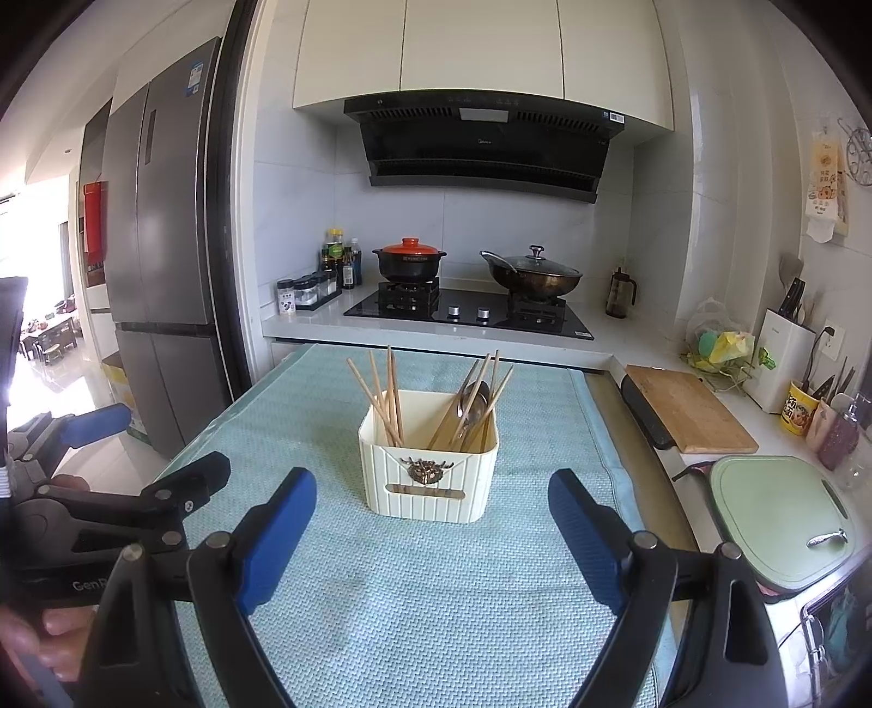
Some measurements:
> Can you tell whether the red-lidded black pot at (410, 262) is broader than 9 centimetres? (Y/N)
Y
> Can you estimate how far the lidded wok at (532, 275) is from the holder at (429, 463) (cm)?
74.4
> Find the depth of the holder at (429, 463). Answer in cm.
36.0
